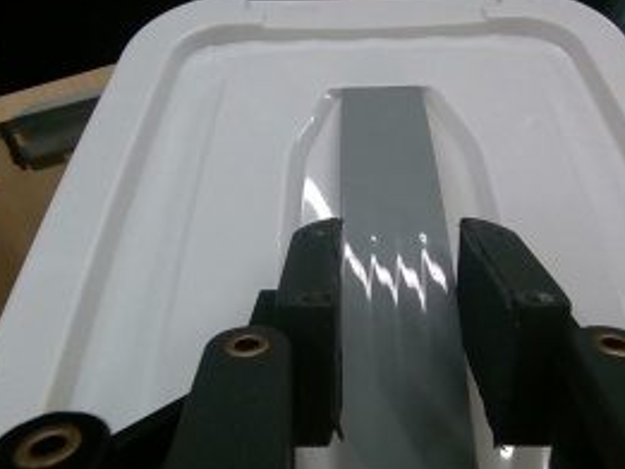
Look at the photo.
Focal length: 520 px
1. Tell me if the spot at pixel (53,89) is nearer to the camera than 100 cm. (Y/N)
Y.
2. Next, the distance between the spot at pixel (444,427) and the spot at pixel (70,82). (in cm) Roughly is fine. Number only.
55
3. Give me the depth of the spot at pixel (70,82). (in cm) Roughly is fine. Number only.
53
4. is the spot at pixel (300,352) more distant from the lens than the spot at pixel (592,214)
(Y/N)
N.
5. Order the spot at pixel (204,53) and the spot at pixel (444,427) by distance to the camera: which is closest?
spot at pixel (444,427)
6. So how far is the spot at pixel (53,89) from the spot at pixel (204,53) in cm? Roughly is fine. Number only.
39
7. Give the depth of the spot at pixel (283,25) relative to the camera. (in cm) Roughly is fine. Number only.
19
